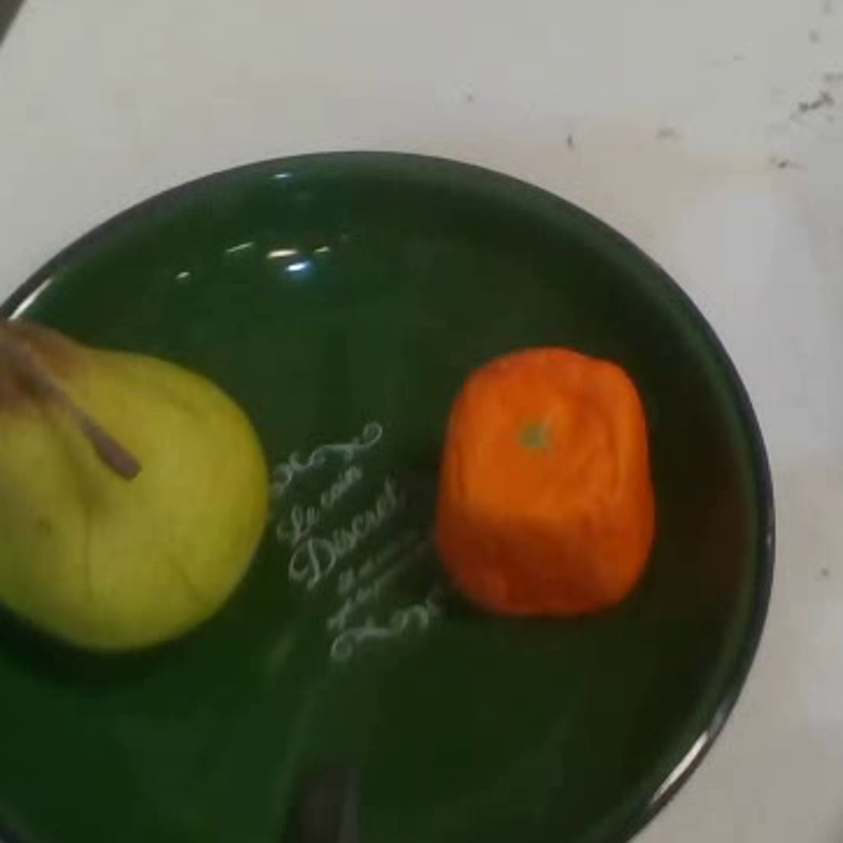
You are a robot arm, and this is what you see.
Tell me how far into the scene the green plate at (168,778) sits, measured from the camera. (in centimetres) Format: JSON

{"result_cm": 36.2}

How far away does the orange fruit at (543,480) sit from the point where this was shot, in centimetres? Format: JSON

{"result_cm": 33.7}

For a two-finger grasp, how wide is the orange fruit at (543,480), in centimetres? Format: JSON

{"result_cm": 5.3}

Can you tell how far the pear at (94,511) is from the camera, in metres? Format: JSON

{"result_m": 0.321}

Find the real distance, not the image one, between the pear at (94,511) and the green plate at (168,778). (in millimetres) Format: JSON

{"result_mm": 80}

